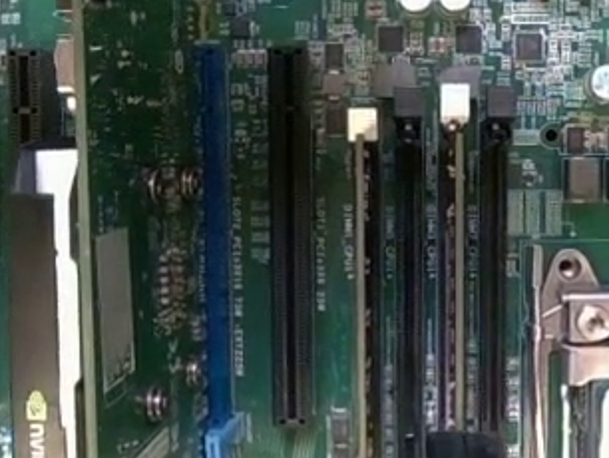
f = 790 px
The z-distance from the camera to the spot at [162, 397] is 6 inches.
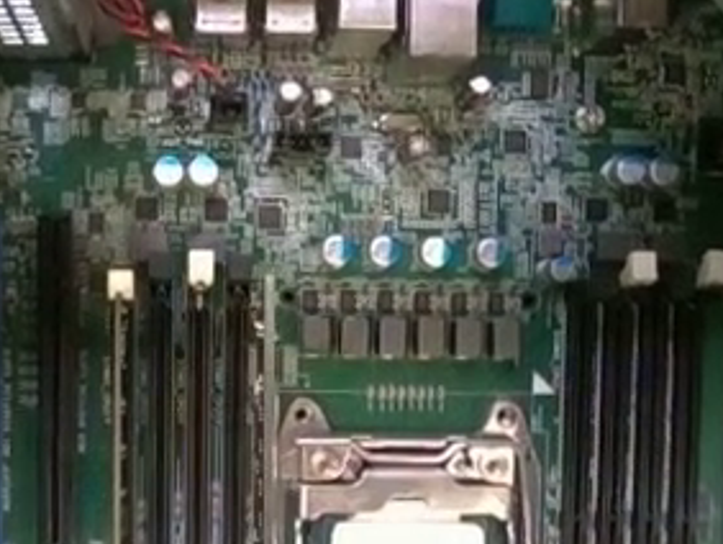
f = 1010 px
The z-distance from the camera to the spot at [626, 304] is 11 inches.
